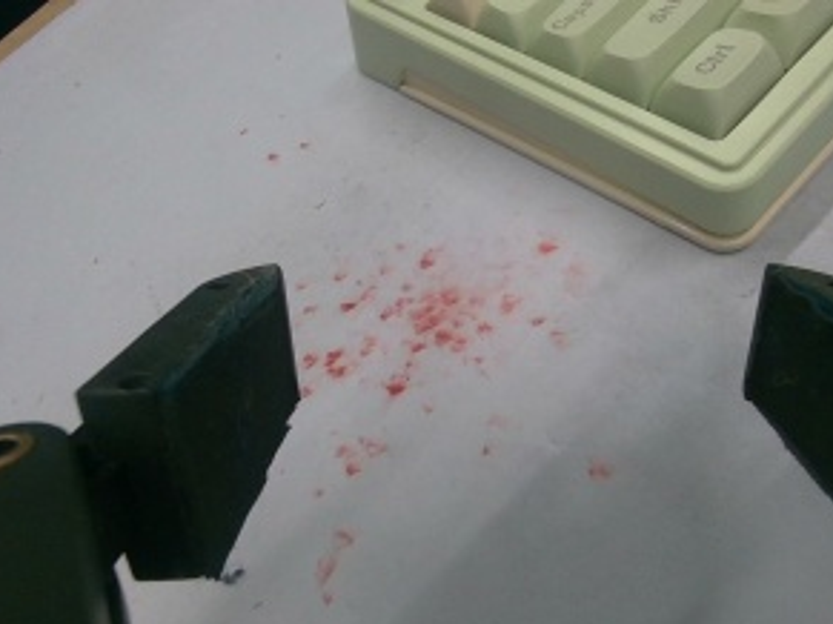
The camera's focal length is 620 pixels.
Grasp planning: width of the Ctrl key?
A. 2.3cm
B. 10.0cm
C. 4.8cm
A
